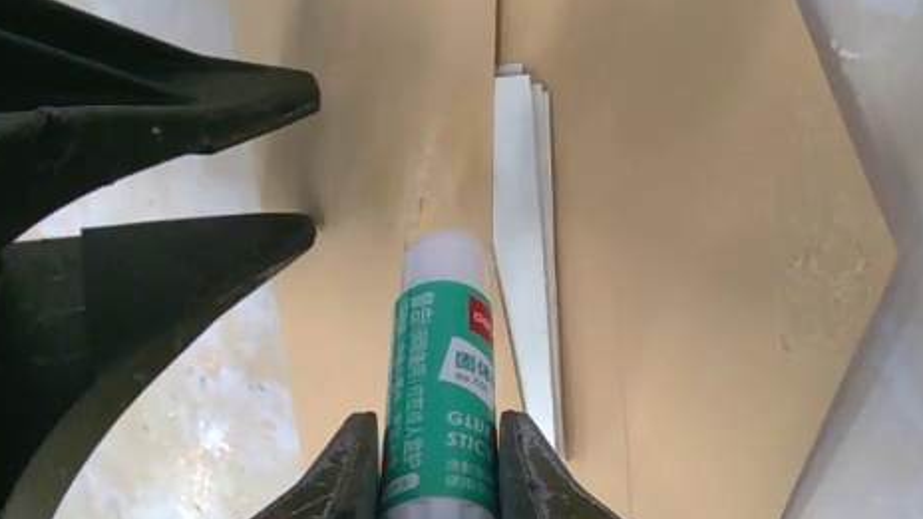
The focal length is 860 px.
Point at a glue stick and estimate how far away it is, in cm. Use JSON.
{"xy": [422, 502], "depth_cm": 10.0}
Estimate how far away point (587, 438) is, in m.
0.209
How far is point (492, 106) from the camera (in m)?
0.199
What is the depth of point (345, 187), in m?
0.231
